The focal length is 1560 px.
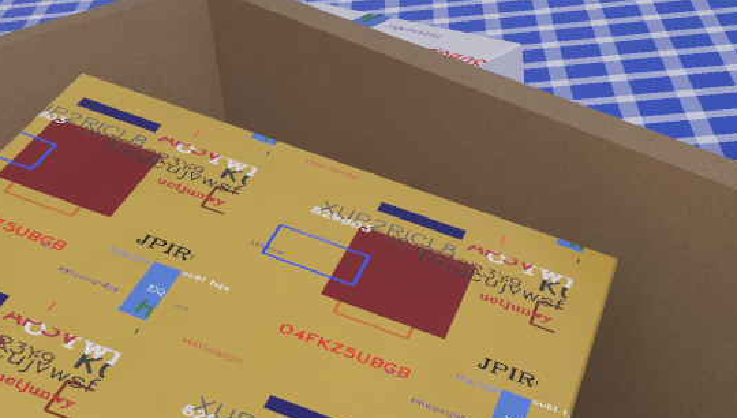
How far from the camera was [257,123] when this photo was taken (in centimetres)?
55.9

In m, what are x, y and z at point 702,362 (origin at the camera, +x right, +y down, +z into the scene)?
(0.083, 0.038, 0.394)

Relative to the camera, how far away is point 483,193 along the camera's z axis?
1.480 feet

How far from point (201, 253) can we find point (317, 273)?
27 millimetres

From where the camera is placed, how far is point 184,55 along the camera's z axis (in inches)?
22.12

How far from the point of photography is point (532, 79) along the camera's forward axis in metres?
0.772

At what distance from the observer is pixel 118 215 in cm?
35.9

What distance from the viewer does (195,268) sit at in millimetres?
349

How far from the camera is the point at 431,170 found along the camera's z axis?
470 millimetres

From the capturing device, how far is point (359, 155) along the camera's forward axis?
19.85 inches

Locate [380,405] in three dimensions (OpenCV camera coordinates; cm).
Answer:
(0.2, 4.1, 32.4)

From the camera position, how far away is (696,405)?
0.401 m

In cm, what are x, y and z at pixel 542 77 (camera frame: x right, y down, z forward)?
(8.6, -6.5, 77.4)
